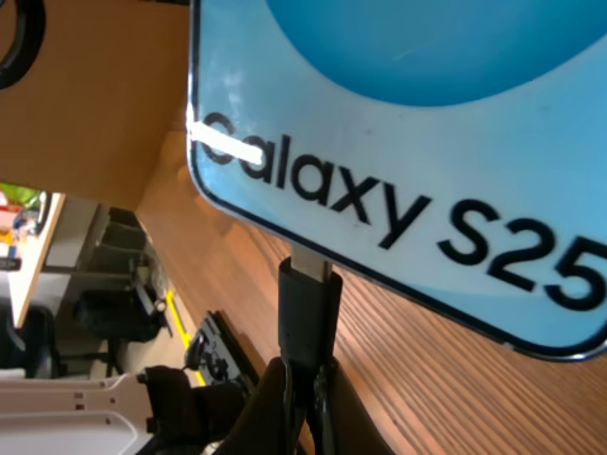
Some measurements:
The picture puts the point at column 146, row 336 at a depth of 233.2 cm.
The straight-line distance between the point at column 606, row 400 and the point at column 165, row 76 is 80.0 cm.
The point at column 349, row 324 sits 42.6 cm from the camera.
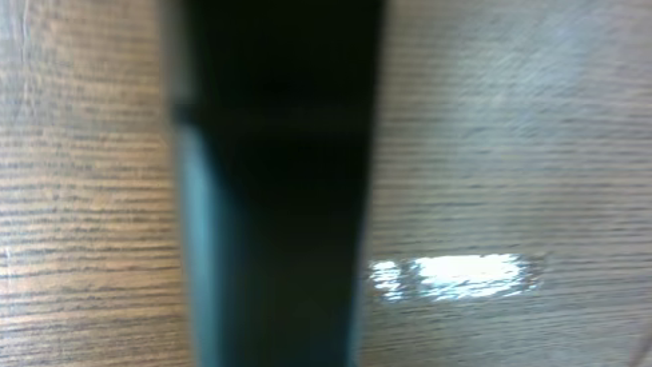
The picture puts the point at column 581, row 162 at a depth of 14.1 cm.
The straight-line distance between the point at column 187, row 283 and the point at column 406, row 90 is 7.7 cm.
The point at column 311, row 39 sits 9.9 cm from the camera.
